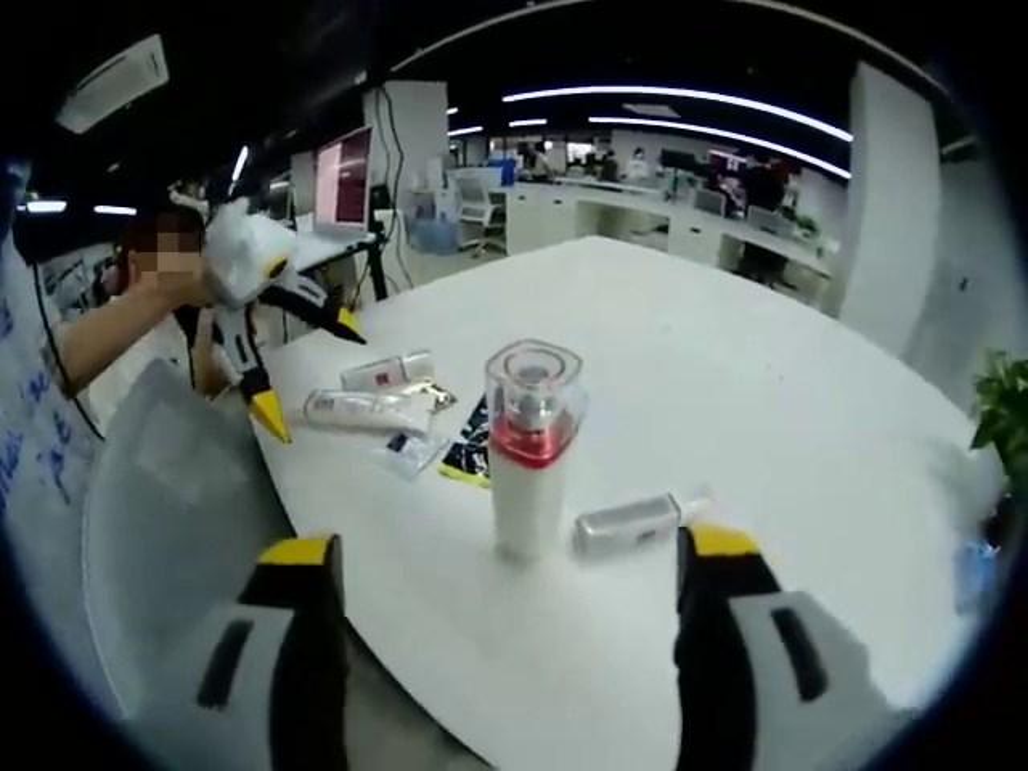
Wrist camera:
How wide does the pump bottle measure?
Close to 4cm.
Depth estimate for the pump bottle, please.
I'd estimate 16cm.
